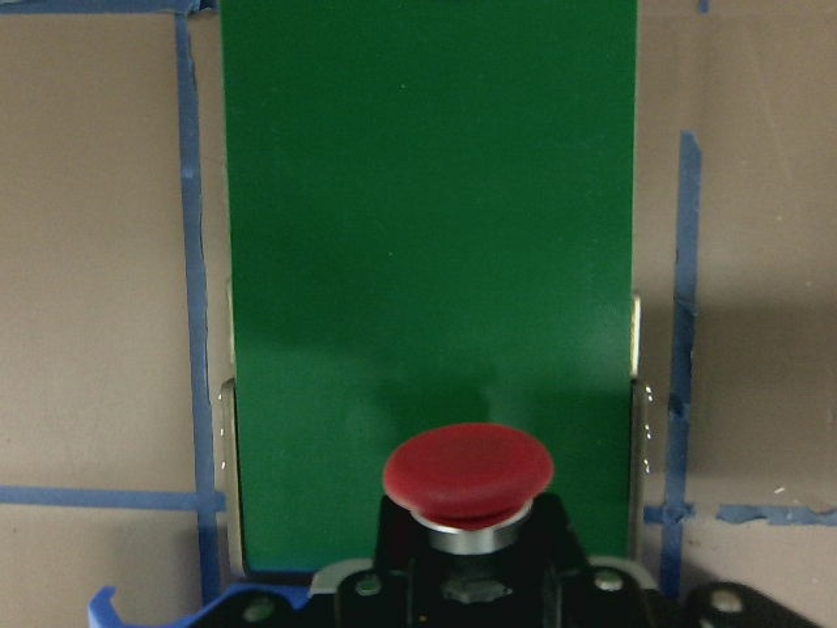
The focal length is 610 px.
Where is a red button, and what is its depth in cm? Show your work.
Position in the image: (466, 476)
Edge pixels: (385, 476), (551, 476)
Apparent size = 551 - 385 = 166 px
Real size ~ 4.1 cm
Distance = focal length * real size / apparent size = 610 * 4.1 / 166 = 15.1 cm
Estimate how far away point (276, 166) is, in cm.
22.2
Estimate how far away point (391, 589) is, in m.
0.113
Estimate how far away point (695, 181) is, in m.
0.283
